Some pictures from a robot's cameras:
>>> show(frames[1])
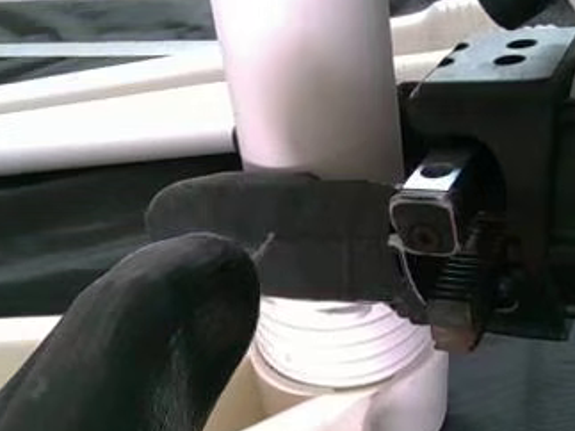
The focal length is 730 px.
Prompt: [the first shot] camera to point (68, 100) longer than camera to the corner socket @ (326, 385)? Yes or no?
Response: yes

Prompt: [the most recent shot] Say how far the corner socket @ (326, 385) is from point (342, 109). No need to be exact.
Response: approx 8 cm

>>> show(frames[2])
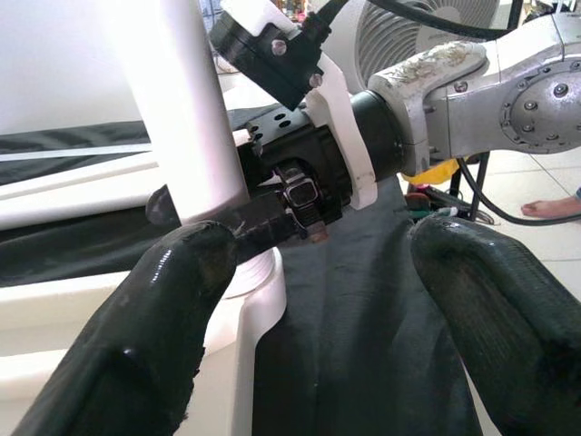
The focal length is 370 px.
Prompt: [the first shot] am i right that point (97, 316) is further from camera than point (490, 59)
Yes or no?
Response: no

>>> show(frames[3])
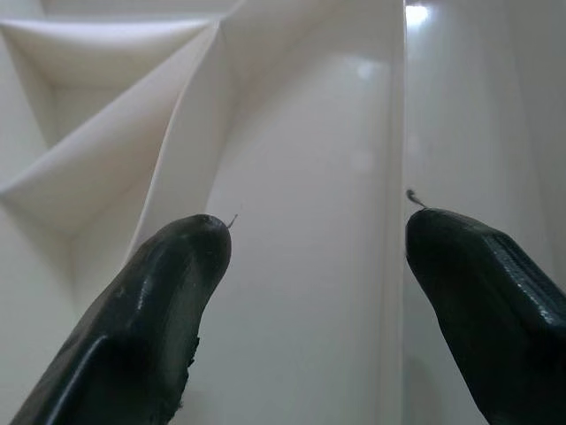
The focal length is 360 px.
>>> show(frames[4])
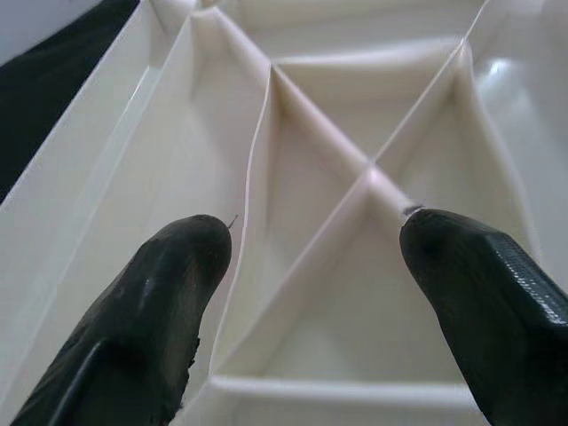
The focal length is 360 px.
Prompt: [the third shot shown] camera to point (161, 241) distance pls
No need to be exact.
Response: Maybe 8 cm.

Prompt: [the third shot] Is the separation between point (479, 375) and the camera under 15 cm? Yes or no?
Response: yes

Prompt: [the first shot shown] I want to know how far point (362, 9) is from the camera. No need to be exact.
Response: Approximately 15 cm.

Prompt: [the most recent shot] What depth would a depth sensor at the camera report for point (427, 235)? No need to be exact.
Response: The camera is 9 cm from point (427, 235).

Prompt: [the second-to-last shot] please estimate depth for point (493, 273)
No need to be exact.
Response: Around 7 cm.

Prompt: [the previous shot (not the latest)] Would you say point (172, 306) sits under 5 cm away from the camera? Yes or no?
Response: no

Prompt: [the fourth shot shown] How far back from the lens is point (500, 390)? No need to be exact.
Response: 6 cm from the camera.

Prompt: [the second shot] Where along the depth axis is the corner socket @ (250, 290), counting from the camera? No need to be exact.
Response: Its depth is about 21 cm.

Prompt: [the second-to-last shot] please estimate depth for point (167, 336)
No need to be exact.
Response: Close to 6 cm.

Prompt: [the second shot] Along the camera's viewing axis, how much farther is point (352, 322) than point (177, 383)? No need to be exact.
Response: By about 17 cm.

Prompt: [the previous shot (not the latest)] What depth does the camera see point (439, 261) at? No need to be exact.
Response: Looks like 8 cm.

